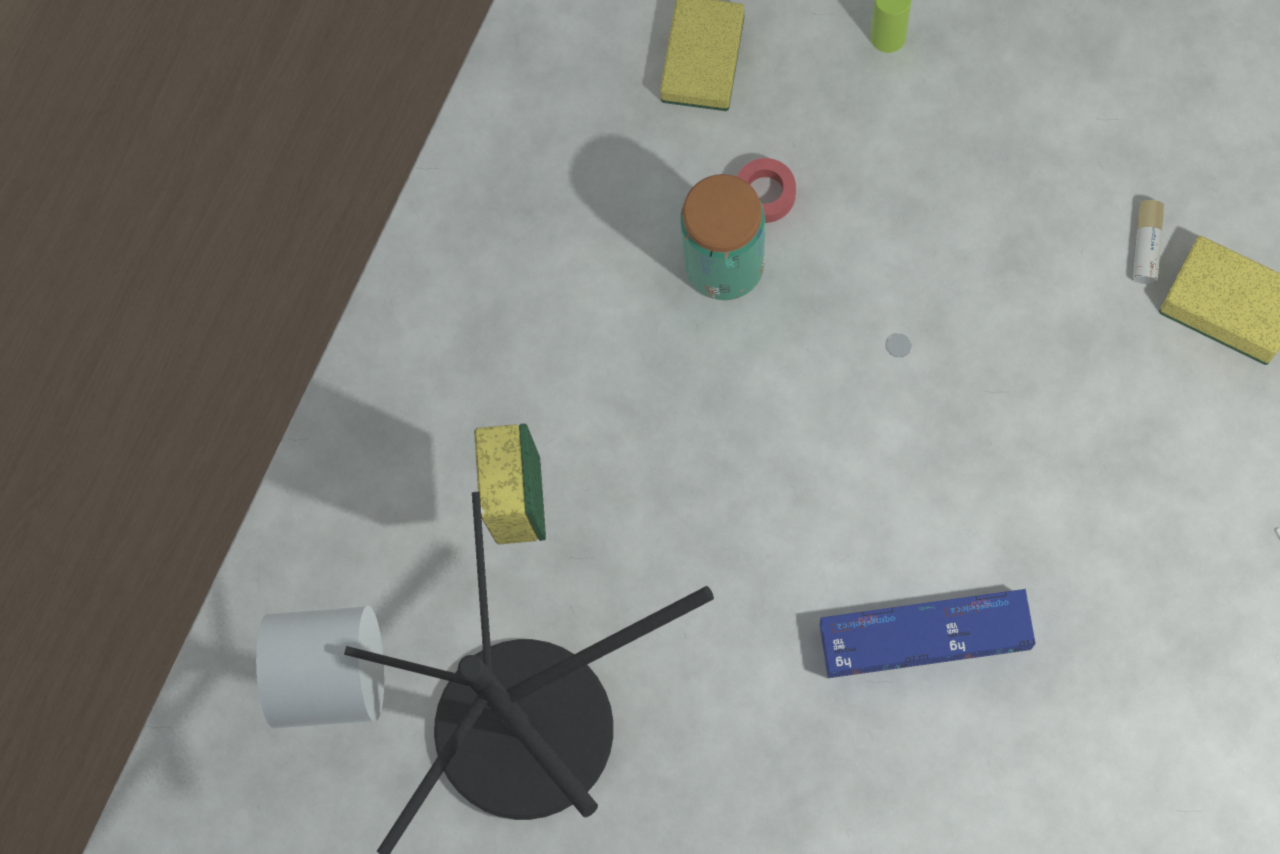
(1) Of the mug at pixel <319, 667> and point <1199, 292>, which sits deeper in the scene?
A: the mug at pixel <319, 667> B: point <1199, 292>
Solution: B
(2) What's the camera depth reading for the jar at pixel <723, 237>?
A: 5.1 m B: 3.0 m C: 1.8 m D: 8.7 m
Solution: C
(3) Need depth of point <708, 290> from the camera.
A: 1.0 m B: 1.9 m C: 3.5 m
Solution: B
